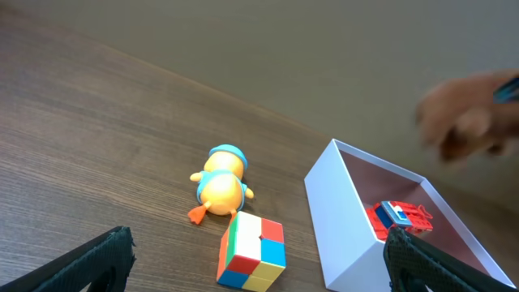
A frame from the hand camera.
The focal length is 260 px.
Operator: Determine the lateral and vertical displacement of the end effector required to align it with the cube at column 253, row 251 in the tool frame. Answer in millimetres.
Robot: Left 5 mm; down 112 mm
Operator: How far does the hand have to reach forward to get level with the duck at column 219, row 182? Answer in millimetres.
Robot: 175 mm
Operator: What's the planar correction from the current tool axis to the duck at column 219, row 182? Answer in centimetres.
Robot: Left 4.5 cm; down 9.3 cm
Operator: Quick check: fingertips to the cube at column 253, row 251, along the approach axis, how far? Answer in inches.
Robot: 3.8 in
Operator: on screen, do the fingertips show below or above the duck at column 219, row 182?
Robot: Below
